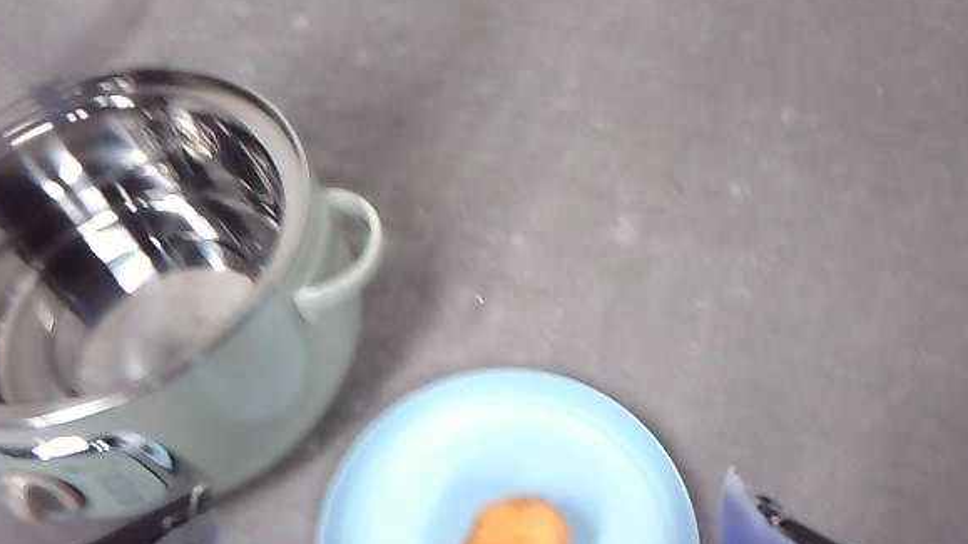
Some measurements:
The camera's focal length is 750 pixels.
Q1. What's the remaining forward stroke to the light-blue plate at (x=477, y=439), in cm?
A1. Still 28.3 centimetres.

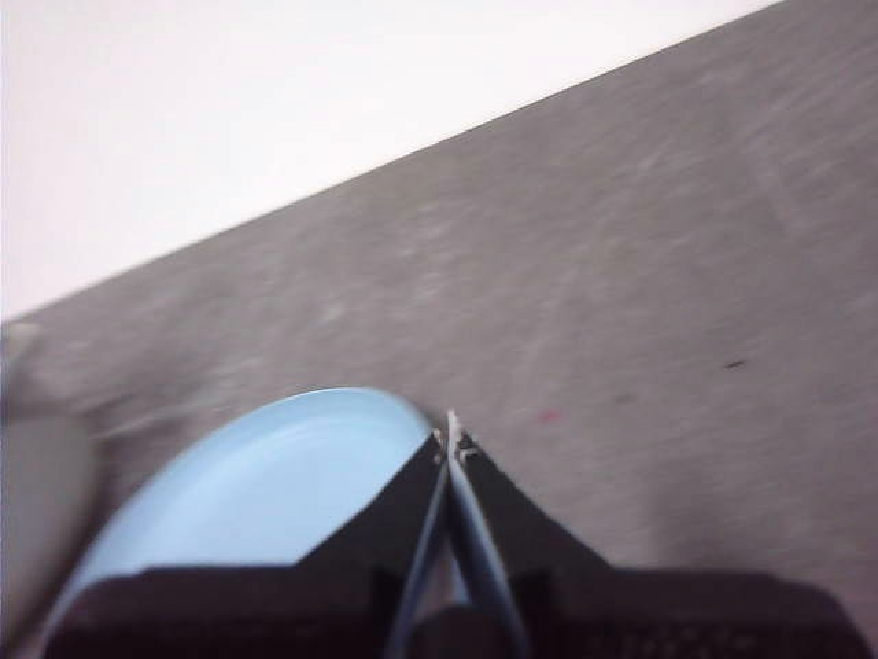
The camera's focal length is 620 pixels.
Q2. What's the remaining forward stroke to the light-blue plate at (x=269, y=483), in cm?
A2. Still 17.2 centimetres.

